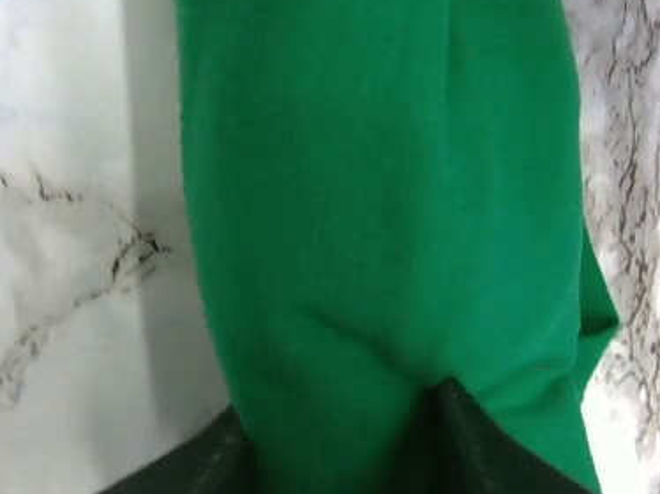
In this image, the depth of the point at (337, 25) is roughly 12.0 cm.
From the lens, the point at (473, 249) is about 13.7 cm away.
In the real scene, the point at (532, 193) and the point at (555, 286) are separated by 2.2 cm, point to point.
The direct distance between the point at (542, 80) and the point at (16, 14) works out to 10.2 cm.
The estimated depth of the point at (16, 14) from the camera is 13.4 cm.
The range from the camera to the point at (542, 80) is 14.3 cm.
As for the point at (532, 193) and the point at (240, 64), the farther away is the point at (532, 193).
